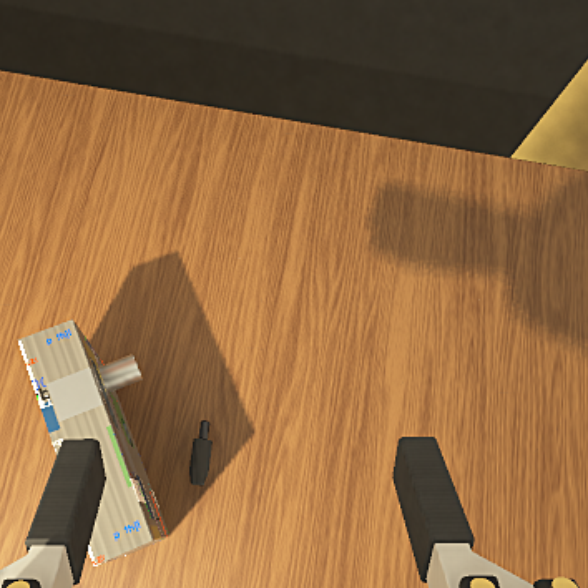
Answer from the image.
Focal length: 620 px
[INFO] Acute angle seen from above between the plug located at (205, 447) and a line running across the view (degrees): 85°
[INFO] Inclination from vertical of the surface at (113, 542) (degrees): 90°
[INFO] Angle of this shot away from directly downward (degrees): 22°
